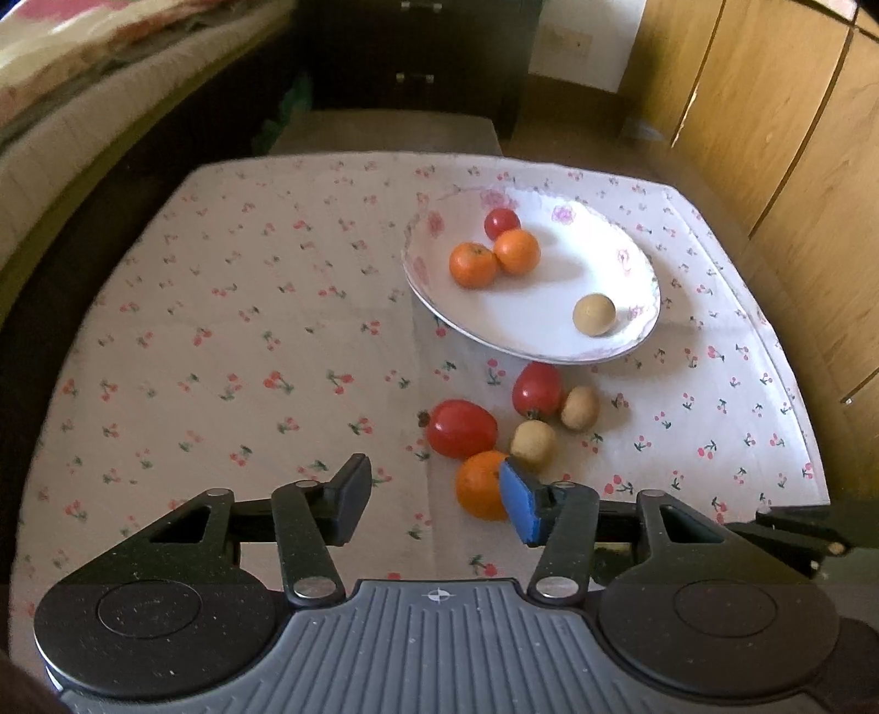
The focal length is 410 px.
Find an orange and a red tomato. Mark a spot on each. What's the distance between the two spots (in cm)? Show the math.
Orange: pixel (477, 481), depth ~ 18.3 cm
Red tomato: pixel (459, 430), depth ~ 19.8 cm
Offset in the image plane ~ 2.3 cm
Depth offset = 19.8 - 18.3 = 1.5 cm
Total distance = sqrt(offset in the image plane**2 + depth offset**2) = sqrt(2.3**2 + 1.5**2) = 2.7 cm
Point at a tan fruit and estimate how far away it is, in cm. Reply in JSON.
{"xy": [581, 407], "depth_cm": 21.6}
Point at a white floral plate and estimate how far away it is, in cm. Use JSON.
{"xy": [523, 316], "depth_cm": 26.7}
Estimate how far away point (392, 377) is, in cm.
23.9
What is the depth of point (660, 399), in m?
0.248
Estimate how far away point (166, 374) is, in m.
0.218
